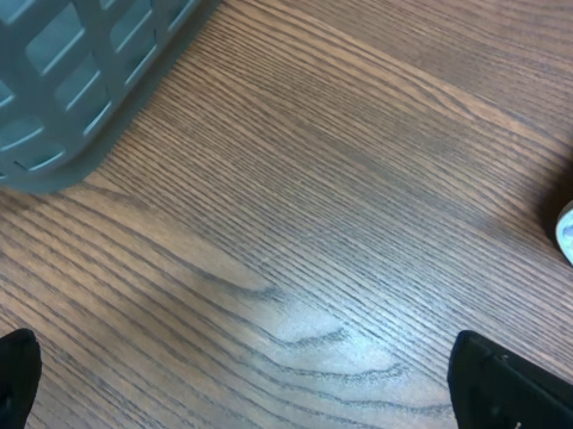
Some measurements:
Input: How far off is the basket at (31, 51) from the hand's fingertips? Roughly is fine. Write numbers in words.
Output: eleven centimetres
